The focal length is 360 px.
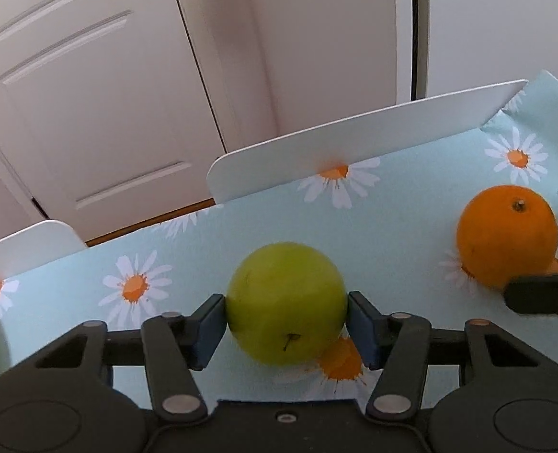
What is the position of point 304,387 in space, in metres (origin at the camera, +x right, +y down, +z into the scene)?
(0.012, 0.076, 0.157)

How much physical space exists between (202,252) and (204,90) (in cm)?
96.2

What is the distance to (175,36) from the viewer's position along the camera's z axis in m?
0.90

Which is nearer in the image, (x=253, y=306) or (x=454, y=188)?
(x=253, y=306)

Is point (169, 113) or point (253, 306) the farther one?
point (169, 113)

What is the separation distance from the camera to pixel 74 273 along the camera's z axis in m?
0.22

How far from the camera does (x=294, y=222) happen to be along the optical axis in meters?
0.22

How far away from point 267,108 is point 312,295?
112.0 cm

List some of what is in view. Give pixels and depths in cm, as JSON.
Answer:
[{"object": "green apple", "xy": [287, 302], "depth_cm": 12.9}, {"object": "orange", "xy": [507, 235], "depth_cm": 14.5}, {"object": "daisy-print tablecloth", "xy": [411, 214], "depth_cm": 21.1}]

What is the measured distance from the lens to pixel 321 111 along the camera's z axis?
1.969ft

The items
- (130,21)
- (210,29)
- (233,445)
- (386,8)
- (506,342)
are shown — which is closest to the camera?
(233,445)

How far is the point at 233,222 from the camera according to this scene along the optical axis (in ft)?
0.75

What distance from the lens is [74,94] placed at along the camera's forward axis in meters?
0.92

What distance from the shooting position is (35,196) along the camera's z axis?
3.672 ft

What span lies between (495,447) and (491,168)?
9.05 inches

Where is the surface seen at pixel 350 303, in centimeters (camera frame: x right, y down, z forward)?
(2.8, 3.1, 13.8)

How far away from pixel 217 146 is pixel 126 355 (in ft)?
3.89

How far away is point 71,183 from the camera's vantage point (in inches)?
44.74
